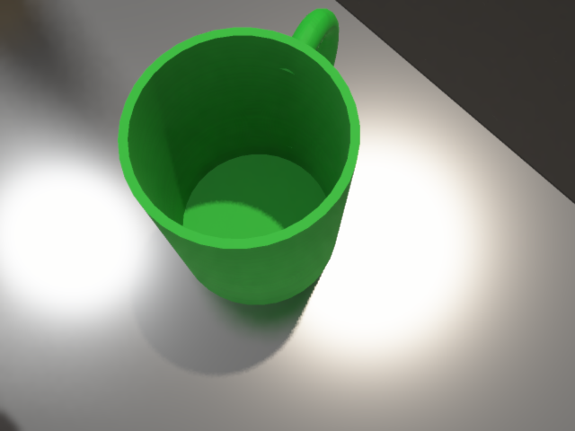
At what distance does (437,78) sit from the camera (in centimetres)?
100.4

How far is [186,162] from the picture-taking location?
25.6cm

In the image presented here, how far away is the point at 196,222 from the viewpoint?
0.277 metres

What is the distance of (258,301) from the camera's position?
0.260 m

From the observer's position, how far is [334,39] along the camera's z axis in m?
0.237

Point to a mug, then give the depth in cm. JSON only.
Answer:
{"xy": [245, 155], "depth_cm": 28.7}

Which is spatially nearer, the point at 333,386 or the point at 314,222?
the point at 314,222

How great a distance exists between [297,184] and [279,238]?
11.0 centimetres

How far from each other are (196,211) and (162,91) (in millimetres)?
86

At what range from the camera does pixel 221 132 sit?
25.7 centimetres

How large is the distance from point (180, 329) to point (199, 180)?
6.9cm

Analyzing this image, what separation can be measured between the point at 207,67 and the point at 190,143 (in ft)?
0.150

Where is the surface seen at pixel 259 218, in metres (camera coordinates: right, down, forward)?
(-0.013, 0.001, 0.277)

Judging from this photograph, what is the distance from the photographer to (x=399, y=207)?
282 mm

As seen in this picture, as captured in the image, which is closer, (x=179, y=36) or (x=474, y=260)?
(x=474, y=260)

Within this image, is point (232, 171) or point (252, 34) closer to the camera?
point (252, 34)

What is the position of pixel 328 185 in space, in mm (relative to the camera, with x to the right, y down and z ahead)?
(18, -13, 264)

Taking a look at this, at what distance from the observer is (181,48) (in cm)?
19.4
